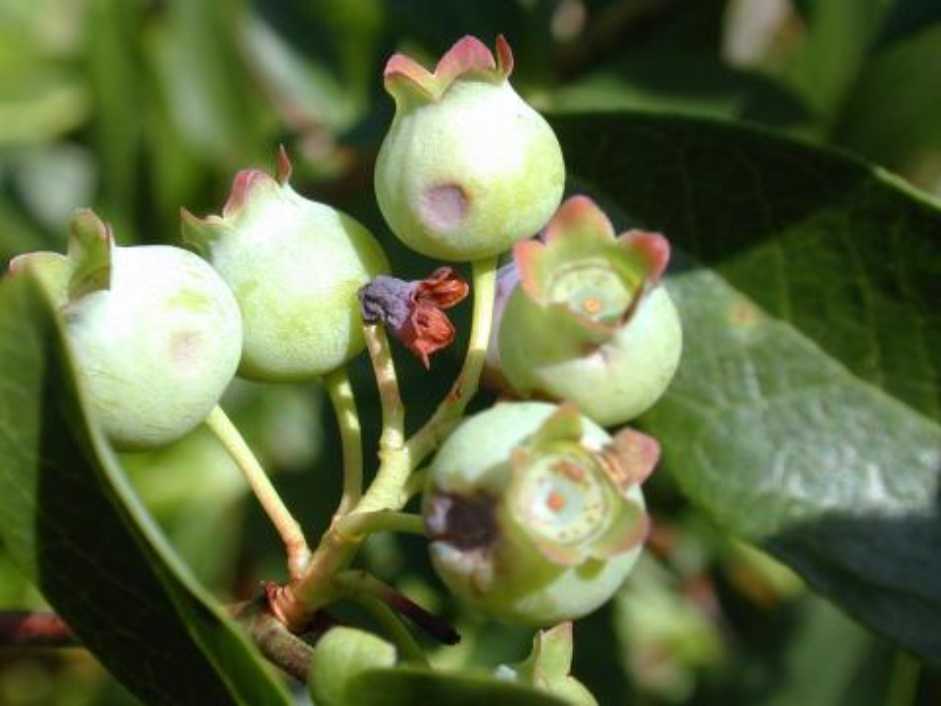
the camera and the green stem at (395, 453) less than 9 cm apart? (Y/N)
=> N
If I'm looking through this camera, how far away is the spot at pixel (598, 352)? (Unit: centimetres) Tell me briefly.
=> The depth is 13 cm.
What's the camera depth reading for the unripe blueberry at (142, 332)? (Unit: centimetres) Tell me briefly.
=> The unripe blueberry at (142, 332) sits about 13 cm away.
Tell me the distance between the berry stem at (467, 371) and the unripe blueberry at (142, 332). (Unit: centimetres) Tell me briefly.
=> 2 cm
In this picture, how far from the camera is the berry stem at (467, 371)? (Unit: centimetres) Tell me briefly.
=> Maybe 13 cm.
